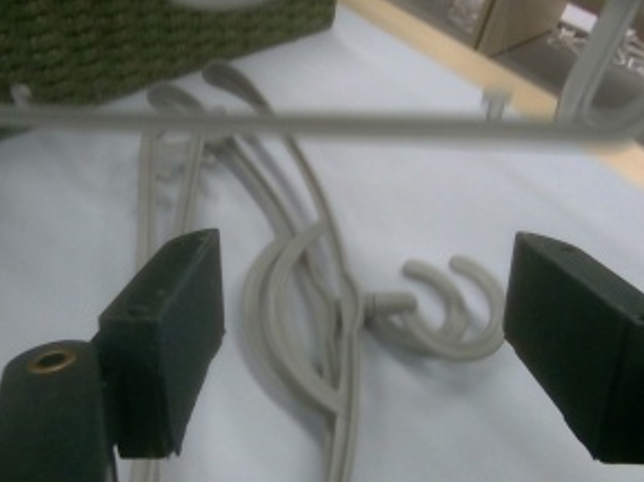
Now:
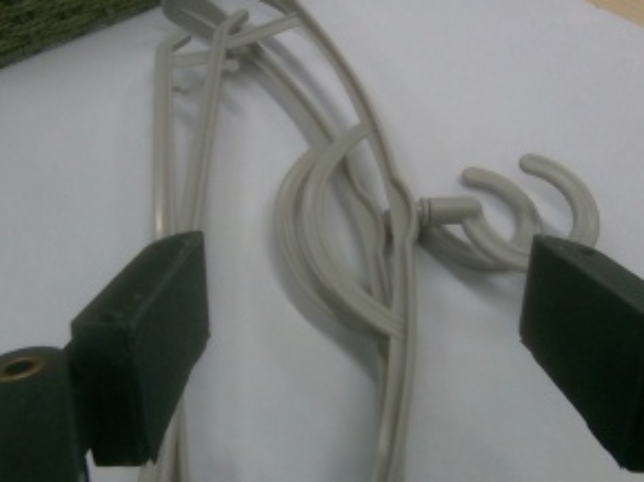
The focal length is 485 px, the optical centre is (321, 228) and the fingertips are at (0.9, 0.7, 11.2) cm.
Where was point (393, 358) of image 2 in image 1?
[339, 432]
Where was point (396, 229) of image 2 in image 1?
[345, 317]
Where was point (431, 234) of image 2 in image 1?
[375, 322]
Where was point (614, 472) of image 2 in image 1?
out of view
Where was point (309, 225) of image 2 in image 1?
[272, 311]
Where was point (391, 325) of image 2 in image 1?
[338, 403]
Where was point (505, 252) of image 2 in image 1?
[432, 341]
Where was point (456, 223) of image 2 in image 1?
[396, 314]
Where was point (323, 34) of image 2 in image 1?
[290, 133]
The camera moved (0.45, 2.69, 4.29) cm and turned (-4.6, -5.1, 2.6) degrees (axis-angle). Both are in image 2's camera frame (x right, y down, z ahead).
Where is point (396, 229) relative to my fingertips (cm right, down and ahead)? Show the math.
In image 1: (345, 317)
Lens distortion: small
Corrected for the turn = (345, 317) rotated by (4.6, 5.1, -2.6) degrees = (391, 276)
Shift in y = 276 - 229 = 47 px
Pixels from centre = 276 - 228 = 48 px
Depth = (focal length * move down - pixels from centre * move ahead) / shift = (485 * 2.69 - 48 * 4.29) / 47 = (1304.65 - 205.92) / 47 = 1098.73 / 47 = 23.4 cm
Right of the camera = (x - centre x) * depth / focal length = (396 - 321) * 23.4 / 485 = 3.6 cm
Down from the camera = (y - centre y) * depth / focal length = (229 - 228) * 23.4 / 485 = 0.0 cm
From the fingertips = (right, down, depth) - fingertips = (3.6, 0.0, 23.4) - (0.9, 0.7, 11.2) = (2.7, -0.7, 12.2) cm
Would closing now pinch that exact spot? no
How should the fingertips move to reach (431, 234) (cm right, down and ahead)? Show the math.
In image 1: (375, 322)
Lens distortion: small
Corrected for the turn = (375, 322) rotated by (4.6, 5.1, -2.6) degrees = (422, 280)
Shift in y = 280 - 234 = 46 px
Pixels from centre = 280 - 228 = 52 px
Depth = (focal length * move down - pixels from centre * move ahead) / shift = (485 * 2.69 - 52 * 4.29) / 46 = (1304.65 - 223.08) / 46 = 1081.57 / 46 = 23.5 cm
Right of the camera = (x - centre x) * depth / focal length = (431 - 321) * 23.5 / 485 = 5.3 cm
Down from the camera = (y - centre y) * depth / focal length = (234 - 228) * 23.5 / 485 = 0.3 cm
From the fingertips = (right, down, depth) - fingertips = (5.3, 0.3, 23.5) - (0.9, 0.7, 11.2) = (4.4, -0.4, 12.3) cm
Would closing now pinch that exact spot? no
